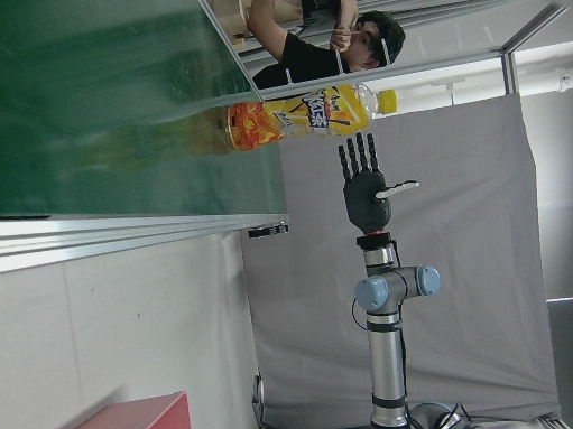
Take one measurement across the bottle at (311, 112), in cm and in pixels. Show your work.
Physical size ~ 5.7 cm
Edge pixels: (309, 93), (315, 134)
Size in pixels = sqrt((315 - 309)**2 + (134 - 93)**2) = 41 px
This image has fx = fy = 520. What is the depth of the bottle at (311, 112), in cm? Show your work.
Distance from the camera = focal length * physical size / size in pixels = 520 * 5.7 / 41 = 72.3 cm
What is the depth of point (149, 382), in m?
0.823
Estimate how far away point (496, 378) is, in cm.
161.7
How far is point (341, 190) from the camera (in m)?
1.690
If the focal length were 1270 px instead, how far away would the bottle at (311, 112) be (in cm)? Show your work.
Distance from the camera = focal length * physical size / size in pixels = 1270 * 5.7 / 41 = 176.6 cm
